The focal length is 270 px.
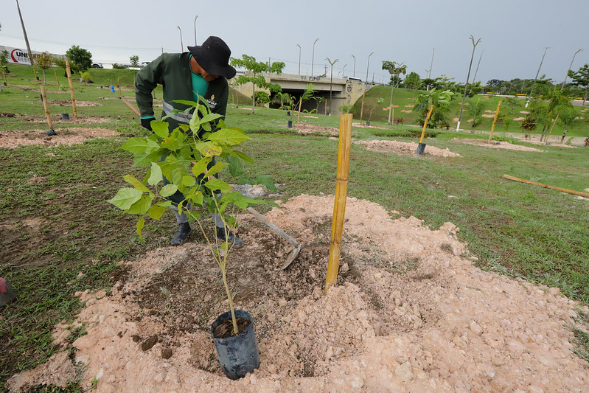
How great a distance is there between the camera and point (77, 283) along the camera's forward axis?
7.43 ft

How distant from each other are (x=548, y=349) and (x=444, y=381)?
859mm

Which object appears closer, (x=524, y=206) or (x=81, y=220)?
(x=81, y=220)

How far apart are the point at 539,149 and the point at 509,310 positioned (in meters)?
15.3

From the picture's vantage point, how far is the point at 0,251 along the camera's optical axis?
8.63ft

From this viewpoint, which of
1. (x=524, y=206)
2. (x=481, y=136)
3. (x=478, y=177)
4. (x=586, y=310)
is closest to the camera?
(x=586, y=310)

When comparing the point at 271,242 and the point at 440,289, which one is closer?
the point at 440,289

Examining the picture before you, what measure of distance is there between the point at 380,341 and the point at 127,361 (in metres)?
1.61

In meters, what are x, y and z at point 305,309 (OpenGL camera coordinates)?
(0.09, -0.88, -2.08)

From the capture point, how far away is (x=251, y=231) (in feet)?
10.4

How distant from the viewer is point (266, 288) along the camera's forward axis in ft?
7.57

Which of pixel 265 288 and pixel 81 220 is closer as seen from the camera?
pixel 265 288

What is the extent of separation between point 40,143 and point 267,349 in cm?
779

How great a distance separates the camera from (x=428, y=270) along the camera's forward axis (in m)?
2.67

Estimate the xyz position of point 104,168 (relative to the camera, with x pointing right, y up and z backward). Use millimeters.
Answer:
(-3691, 544, -5176)

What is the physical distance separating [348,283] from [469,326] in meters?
0.91

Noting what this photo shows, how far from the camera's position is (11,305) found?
2008 millimetres

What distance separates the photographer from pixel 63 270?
2402 millimetres

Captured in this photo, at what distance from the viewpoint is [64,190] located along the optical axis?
4059 mm

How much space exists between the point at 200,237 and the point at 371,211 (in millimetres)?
2369

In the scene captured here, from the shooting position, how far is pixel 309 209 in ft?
12.8

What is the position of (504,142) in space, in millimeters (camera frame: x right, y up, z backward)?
(11175, 2862, -14188)

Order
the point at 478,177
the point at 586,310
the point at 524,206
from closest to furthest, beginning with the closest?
1. the point at 586,310
2. the point at 524,206
3. the point at 478,177
